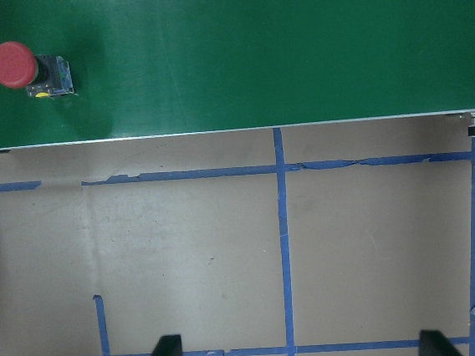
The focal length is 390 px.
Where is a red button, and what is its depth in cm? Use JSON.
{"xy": [17, 58], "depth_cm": 33.9}
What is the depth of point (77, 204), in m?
0.492
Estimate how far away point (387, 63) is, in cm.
39.0
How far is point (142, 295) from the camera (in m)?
0.509
